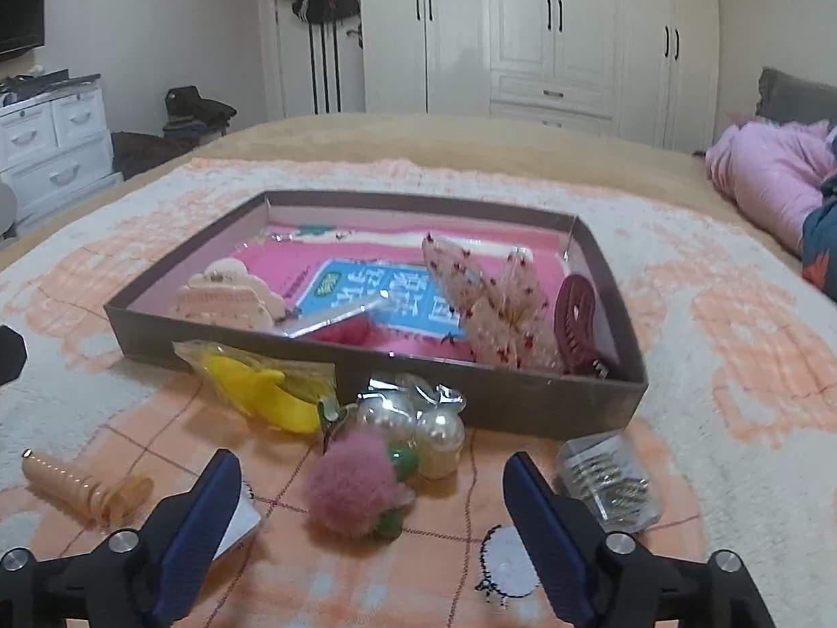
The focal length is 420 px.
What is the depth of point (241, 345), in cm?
19.7
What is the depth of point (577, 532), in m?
0.074
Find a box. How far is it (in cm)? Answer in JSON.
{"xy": [517, 402], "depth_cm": 17.2}
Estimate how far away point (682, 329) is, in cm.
23.8
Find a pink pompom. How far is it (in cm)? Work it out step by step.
Location: (351, 487)
Edge pixels: (329, 446), (374, 526)
Apparent size = sqrt((374 - 329)**2 + (526 - 446)**2) = 92 px
True size ~ 3.2 cm
Depth = focal length * true size / apparent size = 420 * 3.2 / 92 = 14.6 cm
